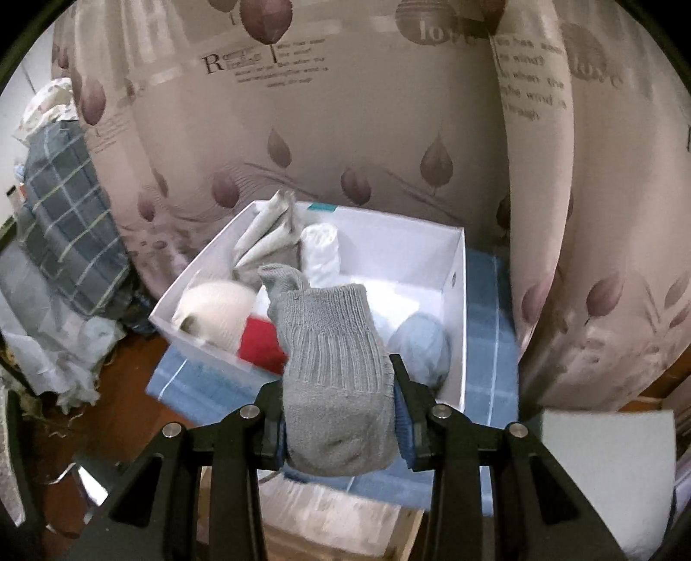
### Say how far the surface at (445, 341) is from the surface at (164, 143). I need it in centimeters. Number only.
59.0

### Which one is more in the foreground, the surface at (445, 341) or the surface at (498, 253)?
surface at (445, 341)

### Now find how far the surface at (498, 253) is from the surface at (233, 88). I need it in centimeters. Number only.
55.3

